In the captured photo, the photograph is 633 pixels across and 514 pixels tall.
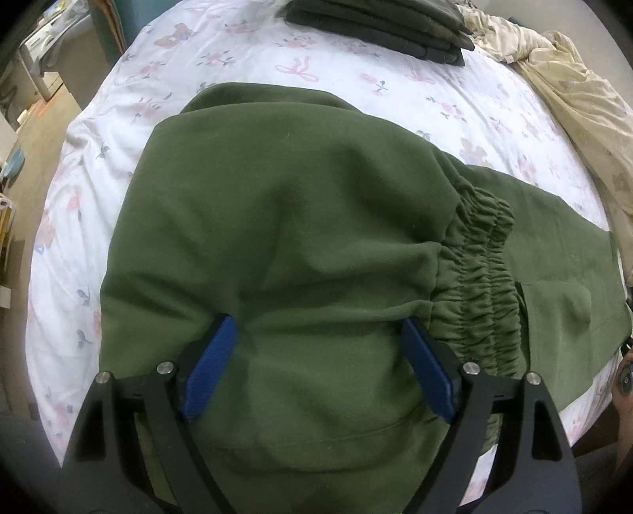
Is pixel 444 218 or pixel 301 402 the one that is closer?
pixel 301 402

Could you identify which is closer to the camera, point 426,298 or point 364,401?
point 364,401

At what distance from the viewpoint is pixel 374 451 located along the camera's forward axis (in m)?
0.091

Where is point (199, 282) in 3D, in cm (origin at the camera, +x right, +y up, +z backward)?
(-5.3, -1.3, -10.0)

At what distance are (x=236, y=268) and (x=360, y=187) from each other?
0.067 m

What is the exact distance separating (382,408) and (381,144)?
0.128 m

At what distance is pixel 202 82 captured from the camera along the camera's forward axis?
7.06 inches

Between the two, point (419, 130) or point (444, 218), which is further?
point (419, 130)

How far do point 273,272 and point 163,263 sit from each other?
0.170 feet

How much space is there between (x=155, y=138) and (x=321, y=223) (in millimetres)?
121

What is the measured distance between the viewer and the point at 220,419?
0.284 feet

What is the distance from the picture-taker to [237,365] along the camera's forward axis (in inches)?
3.90

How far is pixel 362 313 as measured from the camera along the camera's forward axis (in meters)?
0.108

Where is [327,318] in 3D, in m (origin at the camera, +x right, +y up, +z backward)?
(0.004, -0.029, -0.108)

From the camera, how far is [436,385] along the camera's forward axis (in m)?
0.066

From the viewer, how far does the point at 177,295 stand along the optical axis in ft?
0.317

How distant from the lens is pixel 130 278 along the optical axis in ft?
0.299
